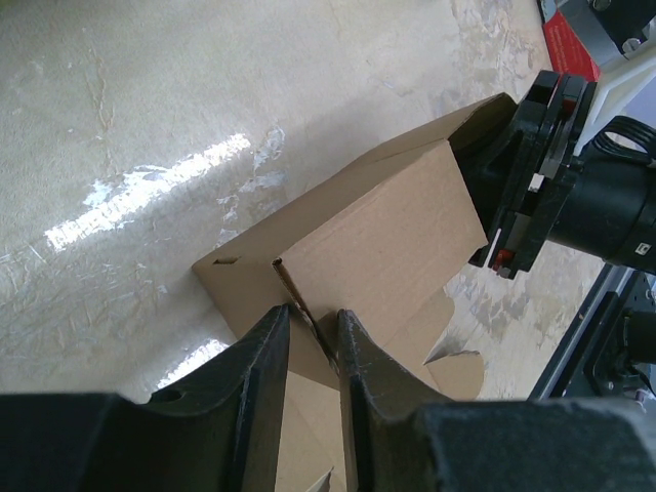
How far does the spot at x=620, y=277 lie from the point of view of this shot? It's roughly 51.5 centimetres from the lens.
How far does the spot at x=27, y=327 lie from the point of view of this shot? It's roughly 17.5 centimetres from the lens.
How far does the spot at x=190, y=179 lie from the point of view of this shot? It's roughly 21.8 centimetres from the lens.
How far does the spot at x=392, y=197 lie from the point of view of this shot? It's roughly 16.7 centimetres from the lens.
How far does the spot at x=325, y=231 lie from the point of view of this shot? It's roughly 14.9 centimetres from the lens.
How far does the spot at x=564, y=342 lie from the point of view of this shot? It's roughly 43.8 centimetres from the lens.
